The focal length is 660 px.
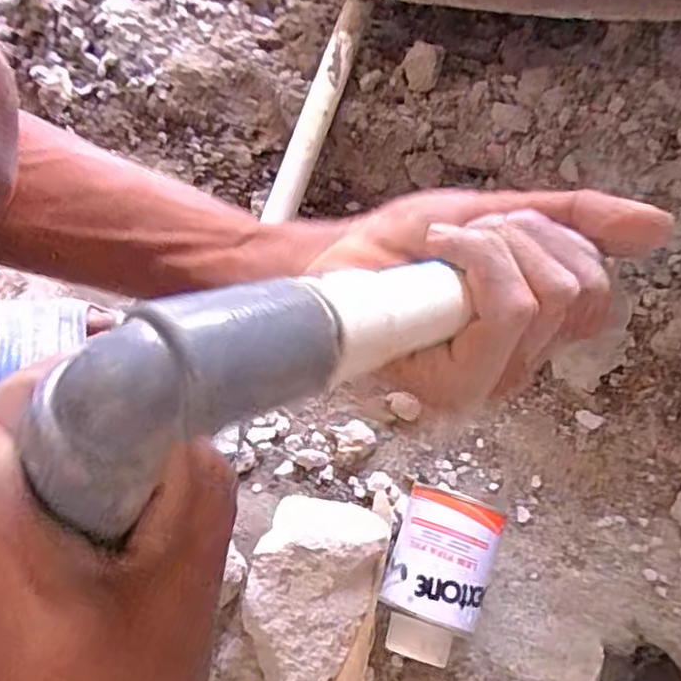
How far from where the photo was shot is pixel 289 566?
42.9cm

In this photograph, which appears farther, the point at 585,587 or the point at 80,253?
the point at 585,587

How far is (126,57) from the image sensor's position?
24.00 inches

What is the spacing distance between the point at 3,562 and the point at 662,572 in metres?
0.441

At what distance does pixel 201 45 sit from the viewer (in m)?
0.609

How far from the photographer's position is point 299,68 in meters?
0.600

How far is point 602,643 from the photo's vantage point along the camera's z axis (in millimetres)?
453

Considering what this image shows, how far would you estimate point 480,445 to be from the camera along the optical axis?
511 millimetres

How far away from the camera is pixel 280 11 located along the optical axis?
2.082 feet

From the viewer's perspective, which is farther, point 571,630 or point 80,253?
point 571,630

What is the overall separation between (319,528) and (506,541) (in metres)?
0.141

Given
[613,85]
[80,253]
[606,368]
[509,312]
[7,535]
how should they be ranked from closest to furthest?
[7,535] < [509,312] < [80,253] < [606,368] < [613,85]

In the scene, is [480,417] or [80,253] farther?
[480,417]

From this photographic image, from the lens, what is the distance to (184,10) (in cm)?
62.3

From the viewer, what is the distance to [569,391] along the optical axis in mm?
511

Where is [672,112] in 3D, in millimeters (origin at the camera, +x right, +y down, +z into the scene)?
(265, -182, 537)

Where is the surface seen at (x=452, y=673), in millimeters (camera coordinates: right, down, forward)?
(76, 227, 455)

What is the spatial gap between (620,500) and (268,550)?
0.251 m

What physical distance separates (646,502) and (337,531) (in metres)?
0.218

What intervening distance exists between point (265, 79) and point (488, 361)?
18.32 inches

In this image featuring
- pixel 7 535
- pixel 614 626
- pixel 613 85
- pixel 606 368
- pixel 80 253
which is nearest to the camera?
pixel 7 535

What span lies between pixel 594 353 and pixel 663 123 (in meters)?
0.196

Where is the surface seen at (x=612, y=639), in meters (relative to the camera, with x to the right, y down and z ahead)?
(0.182, 0.201, 0.451)
